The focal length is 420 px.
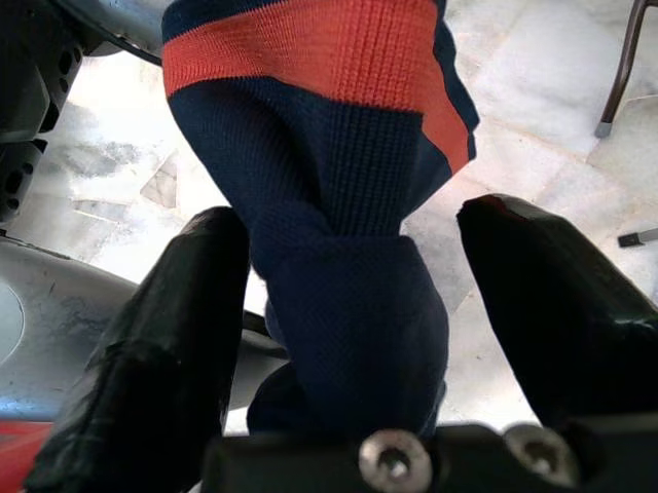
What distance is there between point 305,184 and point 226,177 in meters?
0.023

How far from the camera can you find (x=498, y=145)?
0.850 m

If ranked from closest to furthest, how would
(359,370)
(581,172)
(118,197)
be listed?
(359,370), (581,172), (118,197)

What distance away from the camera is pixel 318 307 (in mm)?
62

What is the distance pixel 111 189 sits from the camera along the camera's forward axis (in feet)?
3.181

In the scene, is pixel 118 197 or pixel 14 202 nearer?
pixel 14 202

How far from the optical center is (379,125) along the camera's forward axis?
62 mm

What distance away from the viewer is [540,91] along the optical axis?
86.8 cm

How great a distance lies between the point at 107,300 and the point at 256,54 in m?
0.215

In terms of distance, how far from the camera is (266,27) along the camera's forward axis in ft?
0.265

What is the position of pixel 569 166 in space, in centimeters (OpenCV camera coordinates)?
(47.7, -14.7, 81.8)

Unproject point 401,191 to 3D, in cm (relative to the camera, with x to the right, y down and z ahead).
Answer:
(1.1, -0.8, 6.5)

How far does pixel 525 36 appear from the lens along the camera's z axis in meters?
0.909

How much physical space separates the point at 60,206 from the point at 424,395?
3.691ft

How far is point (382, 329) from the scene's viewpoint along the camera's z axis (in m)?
0.063

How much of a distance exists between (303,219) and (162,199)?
951 mm

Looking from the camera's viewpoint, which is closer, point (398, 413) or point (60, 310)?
point (398, 413)

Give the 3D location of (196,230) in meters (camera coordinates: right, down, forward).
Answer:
(-0.027, -0.002, 0.086)

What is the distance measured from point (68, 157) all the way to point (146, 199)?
262mm

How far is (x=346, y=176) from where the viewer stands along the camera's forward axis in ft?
0.207

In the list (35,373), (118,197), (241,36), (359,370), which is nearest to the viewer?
(359,370)

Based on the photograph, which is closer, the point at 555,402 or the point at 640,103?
the point at 555,402

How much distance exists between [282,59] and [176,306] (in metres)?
0.050
